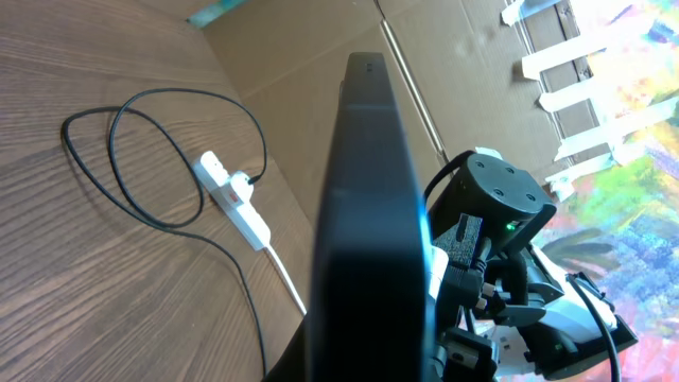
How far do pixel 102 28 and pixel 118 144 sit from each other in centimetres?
22.6

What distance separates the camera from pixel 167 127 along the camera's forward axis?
57.8cm

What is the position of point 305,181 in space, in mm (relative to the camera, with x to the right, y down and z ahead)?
(-105, -28, 1018)

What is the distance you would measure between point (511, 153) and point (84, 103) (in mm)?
955

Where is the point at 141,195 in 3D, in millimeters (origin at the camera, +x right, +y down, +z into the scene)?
(-262, 5, 452)

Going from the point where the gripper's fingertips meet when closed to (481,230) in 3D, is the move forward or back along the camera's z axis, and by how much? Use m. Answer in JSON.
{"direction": "forward", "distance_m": 0.128}

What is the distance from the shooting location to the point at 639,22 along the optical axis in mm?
852

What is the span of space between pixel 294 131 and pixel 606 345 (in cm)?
82.2

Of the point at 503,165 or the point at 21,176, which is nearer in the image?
the point at 503,165

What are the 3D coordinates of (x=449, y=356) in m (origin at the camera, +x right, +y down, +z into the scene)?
(0.062, 0.094, 0.196)

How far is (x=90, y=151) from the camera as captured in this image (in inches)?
16.00

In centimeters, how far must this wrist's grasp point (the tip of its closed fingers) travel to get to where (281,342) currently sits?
56.6

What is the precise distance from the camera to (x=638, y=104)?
89.9 cm

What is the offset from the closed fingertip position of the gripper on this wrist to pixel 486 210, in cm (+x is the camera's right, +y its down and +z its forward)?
(9.3, -2.2, 12.2)

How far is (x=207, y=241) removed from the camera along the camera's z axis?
53.6 cm

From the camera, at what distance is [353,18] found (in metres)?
0.894

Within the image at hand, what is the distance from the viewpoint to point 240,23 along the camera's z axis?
929mm

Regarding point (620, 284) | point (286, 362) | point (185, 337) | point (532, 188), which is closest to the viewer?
point (286, 362)

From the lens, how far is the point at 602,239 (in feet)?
3.288

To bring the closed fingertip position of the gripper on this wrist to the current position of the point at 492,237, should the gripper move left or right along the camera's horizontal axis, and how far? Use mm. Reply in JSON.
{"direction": "right", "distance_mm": 102}

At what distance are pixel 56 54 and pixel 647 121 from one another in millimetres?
1268

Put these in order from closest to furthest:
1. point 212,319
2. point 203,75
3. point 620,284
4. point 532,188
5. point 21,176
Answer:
point 532,188 < point 21,176 < point 212,319 < point 203,75 < point 620,284

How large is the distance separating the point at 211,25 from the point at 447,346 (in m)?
1.003

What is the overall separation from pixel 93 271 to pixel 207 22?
2.631 feet

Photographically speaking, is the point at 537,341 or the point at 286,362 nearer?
the point at 286,362

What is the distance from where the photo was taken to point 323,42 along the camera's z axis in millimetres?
921

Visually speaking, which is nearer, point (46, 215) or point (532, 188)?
point (532, 188)
